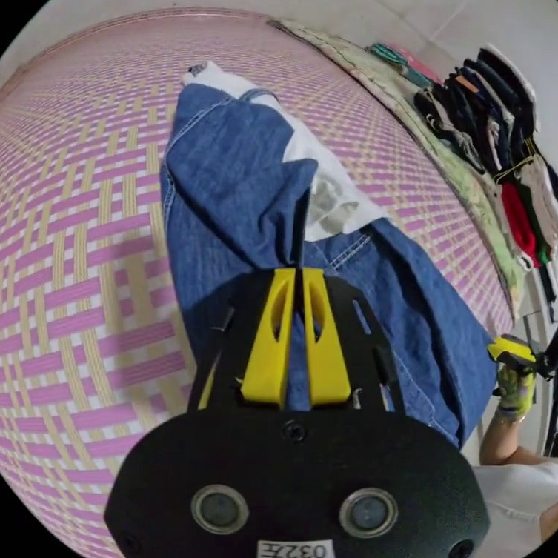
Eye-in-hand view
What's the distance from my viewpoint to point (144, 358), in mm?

About 135 millimetres.

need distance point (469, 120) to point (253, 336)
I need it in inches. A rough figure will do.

Just about 32 inches.

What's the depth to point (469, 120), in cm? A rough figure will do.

I'd estimate 34 centimetres.

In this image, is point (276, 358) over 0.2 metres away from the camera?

no

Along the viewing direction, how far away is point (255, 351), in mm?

About 78 millimetres.

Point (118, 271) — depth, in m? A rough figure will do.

Close to 0.15 metres.

